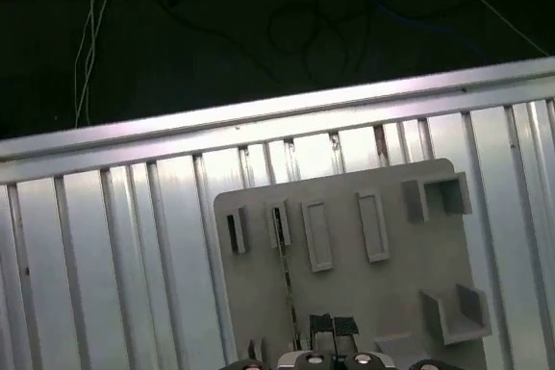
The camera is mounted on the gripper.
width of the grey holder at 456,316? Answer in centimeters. around 4.9 centimeters
